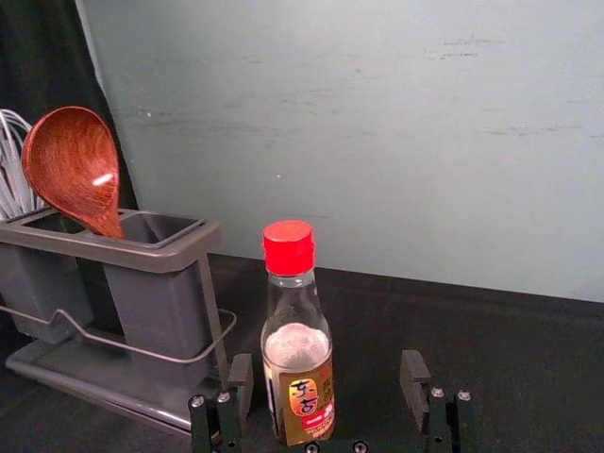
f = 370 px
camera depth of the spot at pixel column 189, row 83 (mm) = 819
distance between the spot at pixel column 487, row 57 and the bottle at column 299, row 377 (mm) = 625
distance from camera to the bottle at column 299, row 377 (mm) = 235
